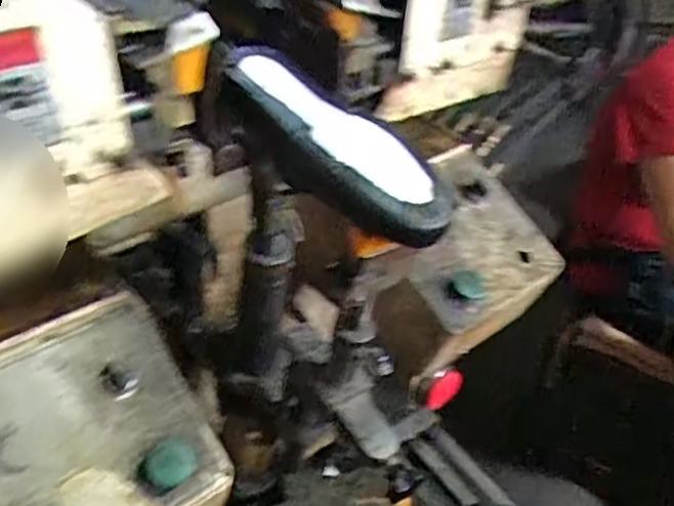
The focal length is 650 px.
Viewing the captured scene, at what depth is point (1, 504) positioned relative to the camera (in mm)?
563

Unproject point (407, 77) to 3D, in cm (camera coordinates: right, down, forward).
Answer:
(7.4, -18.5, 68.6)

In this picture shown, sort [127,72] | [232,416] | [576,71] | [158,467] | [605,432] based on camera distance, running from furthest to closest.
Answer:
1. [605,432]
2. [232,416]
3. [576,71]
4. [158,467]
5. [127,72]

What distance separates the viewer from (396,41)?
2.126 ft

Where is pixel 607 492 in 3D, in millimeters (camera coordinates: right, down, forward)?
(568, 501, 1361)

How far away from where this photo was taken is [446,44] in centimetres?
77.8

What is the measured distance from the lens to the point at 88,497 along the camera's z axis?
58.0 cm

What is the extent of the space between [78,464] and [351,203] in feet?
1.156

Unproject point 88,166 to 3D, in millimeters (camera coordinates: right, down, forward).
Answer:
(-194, -67, 507)

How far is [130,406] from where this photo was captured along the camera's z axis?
2.089 feet

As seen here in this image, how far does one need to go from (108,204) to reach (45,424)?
0.745ft

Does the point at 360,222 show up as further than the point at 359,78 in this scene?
No

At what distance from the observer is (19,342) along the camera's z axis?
643mm

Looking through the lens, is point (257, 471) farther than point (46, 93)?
Yes

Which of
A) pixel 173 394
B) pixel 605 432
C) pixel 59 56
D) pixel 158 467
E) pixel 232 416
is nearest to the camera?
pixel 59 56

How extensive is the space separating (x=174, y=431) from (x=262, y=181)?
26.3 cm

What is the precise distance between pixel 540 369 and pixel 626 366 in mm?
152

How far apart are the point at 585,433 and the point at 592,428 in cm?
2.3

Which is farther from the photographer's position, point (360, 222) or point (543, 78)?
point (543, 78)

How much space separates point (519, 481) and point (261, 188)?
3.232 ft

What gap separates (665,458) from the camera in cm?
124.7

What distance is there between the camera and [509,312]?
858 millimetres

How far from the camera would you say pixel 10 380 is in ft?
2.028
